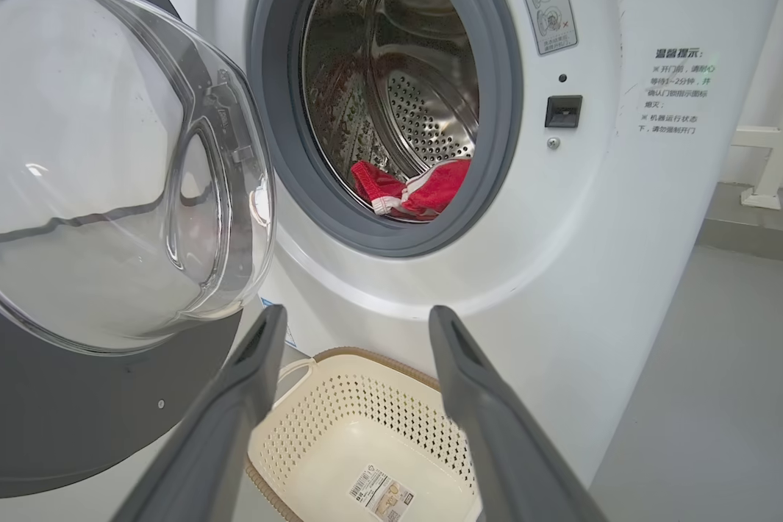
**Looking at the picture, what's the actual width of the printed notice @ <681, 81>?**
Roughly 3.3 centimeters.

